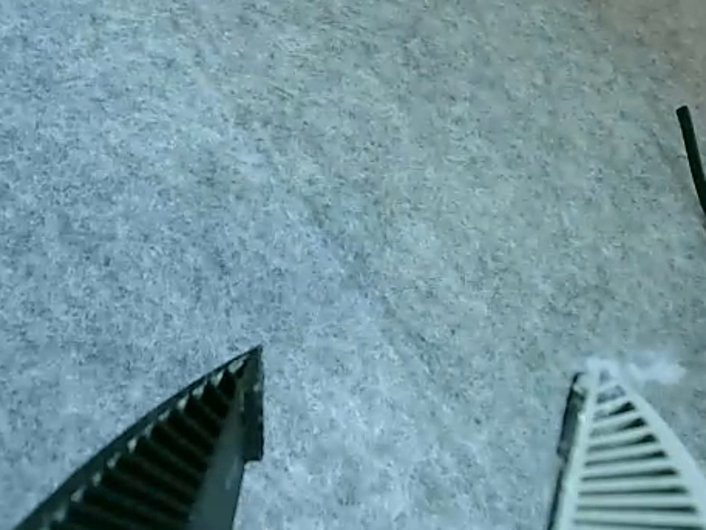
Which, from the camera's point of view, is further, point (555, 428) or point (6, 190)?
point (555, 428)

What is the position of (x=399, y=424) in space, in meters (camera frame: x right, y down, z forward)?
(0.012, 0.043, 0.187)

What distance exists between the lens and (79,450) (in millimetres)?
150

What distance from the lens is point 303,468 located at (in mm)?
170

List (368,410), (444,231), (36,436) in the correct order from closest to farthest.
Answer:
(36,436), (368,410), (444,231)

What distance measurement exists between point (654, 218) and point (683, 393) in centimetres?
7.0

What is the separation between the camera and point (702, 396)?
242mm

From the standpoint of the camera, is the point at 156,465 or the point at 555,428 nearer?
the point at 156,465

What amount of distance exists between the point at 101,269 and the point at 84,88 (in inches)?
2.20

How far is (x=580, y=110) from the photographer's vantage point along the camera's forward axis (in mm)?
285

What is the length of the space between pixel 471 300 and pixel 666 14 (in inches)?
8.73

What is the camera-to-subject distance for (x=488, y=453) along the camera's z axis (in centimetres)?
19.5

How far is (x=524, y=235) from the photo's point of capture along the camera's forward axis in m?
0.239

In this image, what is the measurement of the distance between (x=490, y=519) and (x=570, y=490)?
0.328ft

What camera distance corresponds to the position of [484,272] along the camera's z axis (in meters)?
0.224

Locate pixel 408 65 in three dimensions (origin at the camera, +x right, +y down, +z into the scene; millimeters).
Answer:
(20, -71, 253)

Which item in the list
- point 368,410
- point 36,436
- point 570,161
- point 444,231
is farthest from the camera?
point 570,161

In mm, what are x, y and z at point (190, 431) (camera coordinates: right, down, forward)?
(-25, 26, 106)

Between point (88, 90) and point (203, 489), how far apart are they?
0.135 metres

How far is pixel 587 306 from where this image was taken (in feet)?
0.777

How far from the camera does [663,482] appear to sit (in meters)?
0.094

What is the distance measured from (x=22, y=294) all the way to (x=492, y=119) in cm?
17.3

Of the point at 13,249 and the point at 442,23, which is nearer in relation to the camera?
the point at 13,249
